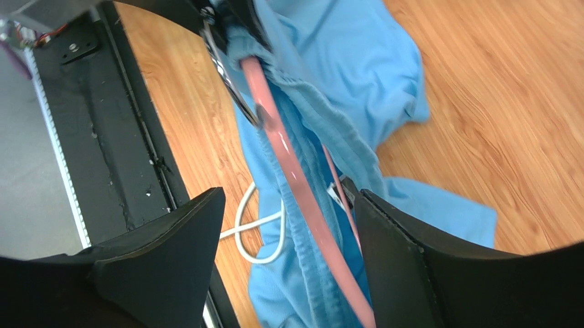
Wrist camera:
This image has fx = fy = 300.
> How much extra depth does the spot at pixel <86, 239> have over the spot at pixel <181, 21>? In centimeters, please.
About 23.6 centimetres further away.
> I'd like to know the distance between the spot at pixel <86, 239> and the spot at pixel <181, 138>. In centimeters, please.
It's about 18.7 centimetres.
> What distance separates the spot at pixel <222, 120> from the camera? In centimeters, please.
Roughly 41.1 centimetres.
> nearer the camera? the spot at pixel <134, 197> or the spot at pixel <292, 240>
The nearer one is the spot at pixel <292, 240>.
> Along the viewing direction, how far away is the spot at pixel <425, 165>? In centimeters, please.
Approximately 37.0 centimetres.
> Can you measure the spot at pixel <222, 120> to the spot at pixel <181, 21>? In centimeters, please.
They're about 25.5 centimetres apart.
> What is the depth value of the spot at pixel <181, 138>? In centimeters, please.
The depth is 41.2 centimetres.
